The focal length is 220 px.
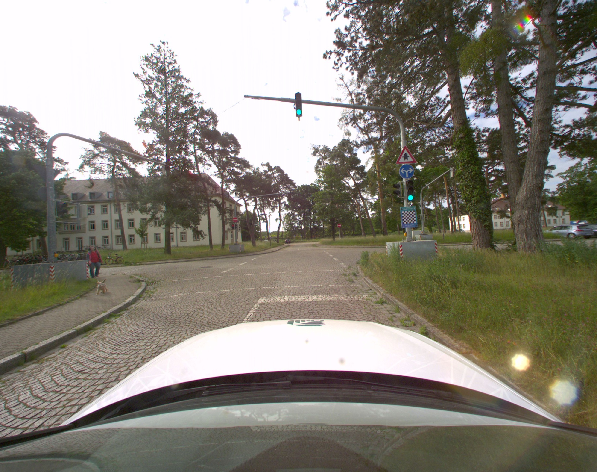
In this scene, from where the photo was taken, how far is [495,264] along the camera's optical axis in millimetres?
6928

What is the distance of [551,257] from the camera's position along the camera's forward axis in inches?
230

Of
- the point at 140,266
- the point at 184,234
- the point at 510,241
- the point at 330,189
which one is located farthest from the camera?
the point at 184,234

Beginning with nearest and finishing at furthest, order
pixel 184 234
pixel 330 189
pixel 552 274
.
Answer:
pixel 552 274, pixel 330 189, pixel 184 234

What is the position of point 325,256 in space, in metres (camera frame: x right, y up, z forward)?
(1.74, -1.61, 16.83)

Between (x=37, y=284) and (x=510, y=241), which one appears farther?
(x=510, y=241)

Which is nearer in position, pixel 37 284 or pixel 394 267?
pixel 394 267

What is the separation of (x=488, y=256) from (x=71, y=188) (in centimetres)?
8062

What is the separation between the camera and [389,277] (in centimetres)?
657

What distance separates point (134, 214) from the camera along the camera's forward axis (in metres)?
50.0

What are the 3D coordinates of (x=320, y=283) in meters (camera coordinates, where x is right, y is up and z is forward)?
(0.59, -1.57, 7.30)

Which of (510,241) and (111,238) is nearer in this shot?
(510,241)

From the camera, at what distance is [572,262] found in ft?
17.9

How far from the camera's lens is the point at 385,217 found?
107 ft

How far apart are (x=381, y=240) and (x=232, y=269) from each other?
21.8m

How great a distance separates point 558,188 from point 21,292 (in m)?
119

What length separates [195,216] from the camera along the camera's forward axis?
73.0ft

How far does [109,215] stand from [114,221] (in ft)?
4.80

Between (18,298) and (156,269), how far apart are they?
9.12 meters

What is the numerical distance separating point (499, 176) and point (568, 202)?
68.1m

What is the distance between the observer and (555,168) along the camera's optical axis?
6235cm

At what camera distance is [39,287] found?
22.1ft

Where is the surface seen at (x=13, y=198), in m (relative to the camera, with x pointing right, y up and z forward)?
(-25.19, 3.13, 19.42)
